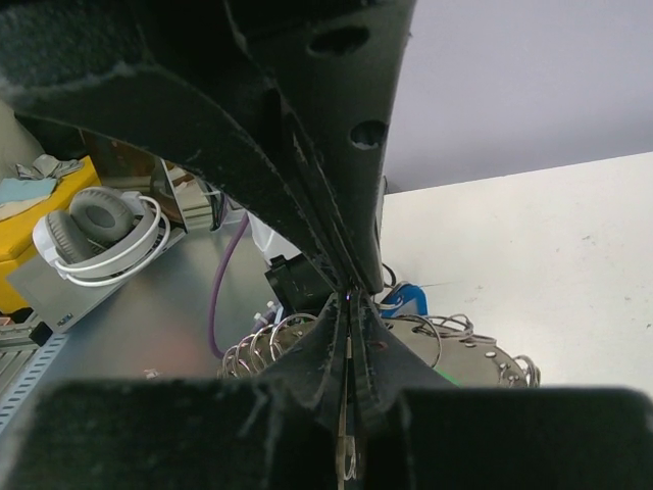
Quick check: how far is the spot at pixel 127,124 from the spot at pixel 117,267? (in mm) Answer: Roughly 685 mm.
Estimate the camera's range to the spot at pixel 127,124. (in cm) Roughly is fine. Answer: It's about 7 cm away.
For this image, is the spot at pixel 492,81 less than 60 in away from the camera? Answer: Yes.
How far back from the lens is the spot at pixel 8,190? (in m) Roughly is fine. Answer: Depth: 2.41 m.
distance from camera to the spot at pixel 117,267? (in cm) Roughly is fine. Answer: Looks like 69 cm.
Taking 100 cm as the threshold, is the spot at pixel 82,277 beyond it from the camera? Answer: No.
